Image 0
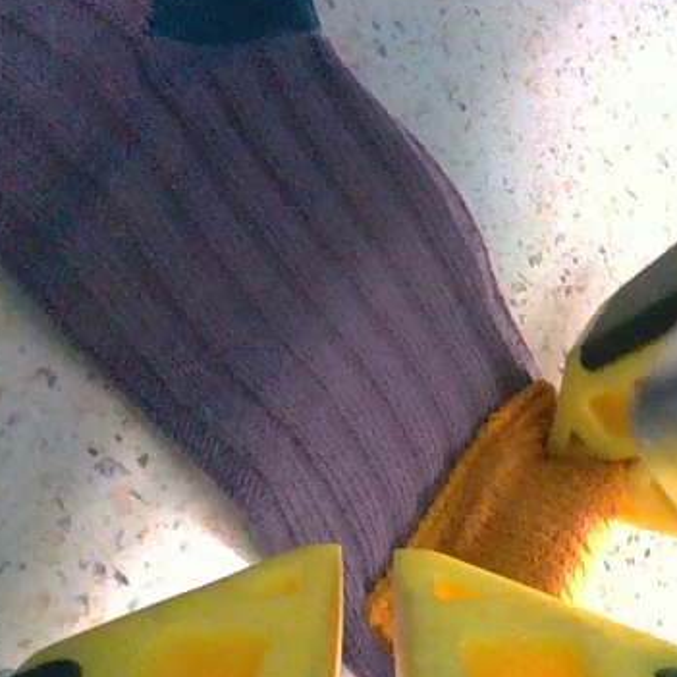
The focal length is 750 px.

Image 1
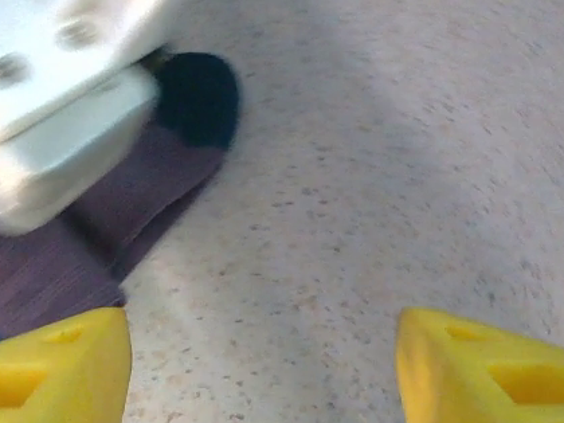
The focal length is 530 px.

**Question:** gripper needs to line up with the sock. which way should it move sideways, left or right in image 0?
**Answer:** left

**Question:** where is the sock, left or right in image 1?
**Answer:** left

